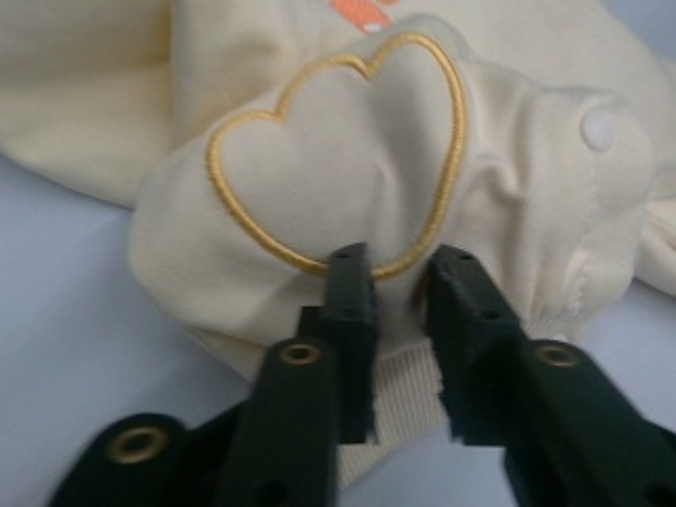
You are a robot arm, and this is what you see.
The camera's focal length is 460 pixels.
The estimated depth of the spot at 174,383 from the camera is 129 millimetres.
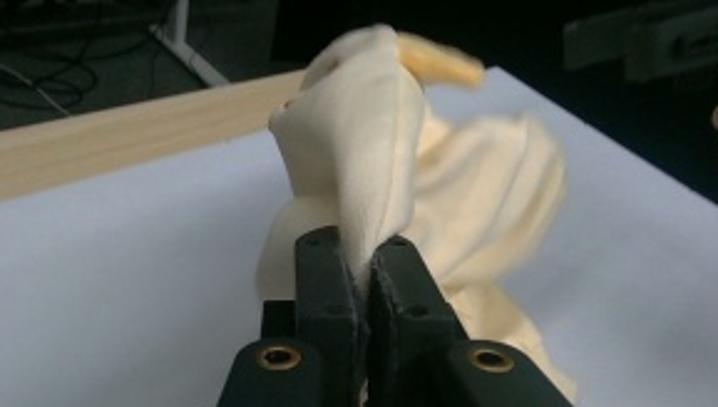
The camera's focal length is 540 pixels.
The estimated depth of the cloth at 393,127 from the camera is 127 millimetres.
